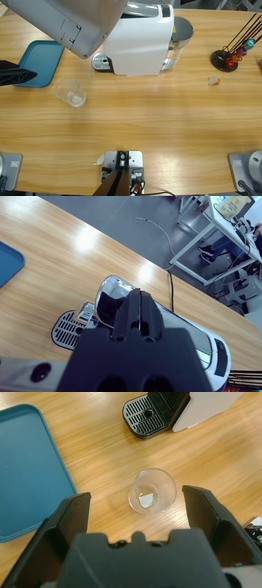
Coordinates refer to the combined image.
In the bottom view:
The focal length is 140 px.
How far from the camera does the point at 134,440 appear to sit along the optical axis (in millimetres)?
322

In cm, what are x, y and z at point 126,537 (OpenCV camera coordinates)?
(-0.9, 9.6, 27.6)

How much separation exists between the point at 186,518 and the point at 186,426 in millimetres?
210

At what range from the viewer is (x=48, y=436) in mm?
292

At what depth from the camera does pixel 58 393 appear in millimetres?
317

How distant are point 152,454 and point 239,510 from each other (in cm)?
24.5

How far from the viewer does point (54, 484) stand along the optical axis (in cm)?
27.6

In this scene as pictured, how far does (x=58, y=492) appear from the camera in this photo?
27.4cm

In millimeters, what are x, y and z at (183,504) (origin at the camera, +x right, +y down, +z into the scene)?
(117, 32, 308)

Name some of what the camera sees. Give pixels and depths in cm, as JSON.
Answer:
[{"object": "tray", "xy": [17, 471], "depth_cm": 27.1}, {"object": "tumbler", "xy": [152, 490], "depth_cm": 30.3}]

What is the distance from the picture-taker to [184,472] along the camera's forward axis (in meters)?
0.325

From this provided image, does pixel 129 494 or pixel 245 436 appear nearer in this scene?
pixel 129 494

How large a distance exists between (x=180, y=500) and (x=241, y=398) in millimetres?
354

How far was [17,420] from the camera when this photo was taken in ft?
0.955

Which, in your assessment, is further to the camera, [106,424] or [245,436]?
[245,436]

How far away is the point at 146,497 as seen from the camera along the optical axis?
0.973 feet

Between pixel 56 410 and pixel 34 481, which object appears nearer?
pixel 34 481

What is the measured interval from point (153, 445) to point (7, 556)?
1.169ft
